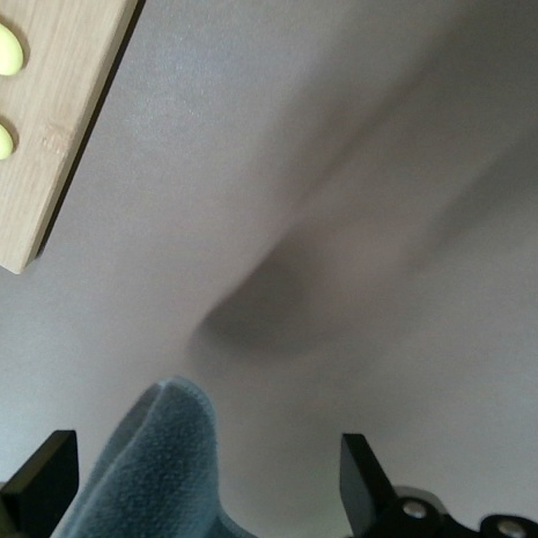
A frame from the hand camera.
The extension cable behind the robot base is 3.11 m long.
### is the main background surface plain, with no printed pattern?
Yes, it's plain with only shadows and soft reflections on it.

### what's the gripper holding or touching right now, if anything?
It doesn't clearly have hold of anything; a blue-grey cloth sits between the spread jaws.

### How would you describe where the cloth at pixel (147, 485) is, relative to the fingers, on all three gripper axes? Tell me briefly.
Travel 2.5cm to the left, 1.9cm down and 0.3cm forward.

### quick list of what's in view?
A blue-grey fuzzy cloth, the corner of a light wooden board with two rounded yellow-green pieces, black gripper jaws and a grey surface.

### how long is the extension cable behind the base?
It's 3.11 m long.

